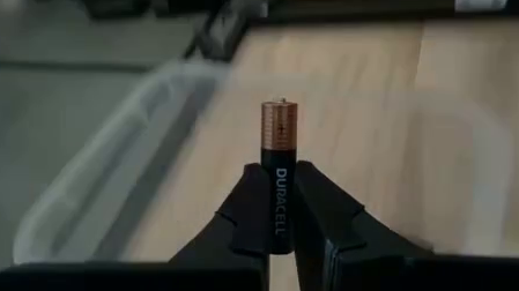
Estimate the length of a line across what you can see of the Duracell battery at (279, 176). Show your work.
Real size ≈ 4.0 cm
Opposite edges: (279, 99), (279, 253)
Apparent size = 253 - 99 = 154 px
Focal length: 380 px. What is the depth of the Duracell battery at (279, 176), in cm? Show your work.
Distance = focal length · real size / apparent size = 380 · 4.0 / 154 = 9.9 cm
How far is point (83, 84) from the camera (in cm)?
234.1
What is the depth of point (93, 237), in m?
0.330
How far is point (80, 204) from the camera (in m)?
0.278
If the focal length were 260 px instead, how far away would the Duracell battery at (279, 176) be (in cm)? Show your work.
Distance = focal length · real size / apparent size = 260 · 4.0 / 154 = 6.8 cm
